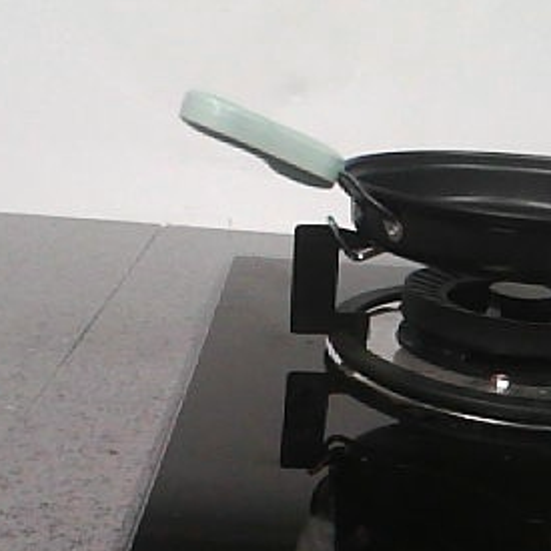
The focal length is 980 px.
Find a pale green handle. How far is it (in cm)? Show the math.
Pixel: (303, 159)
Opposite edges: (183, 99), (337, 176)
Size in the image = √((337 - 183)² + (176 - 99)²) = 172 px
Physical size ≈ 6.2 cm
Distance = focal length · physical size / size in the image = 980 · 6.2 / 172 = 35.3 cm
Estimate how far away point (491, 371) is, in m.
0.42
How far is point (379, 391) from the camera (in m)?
0.42
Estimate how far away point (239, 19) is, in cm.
66.9
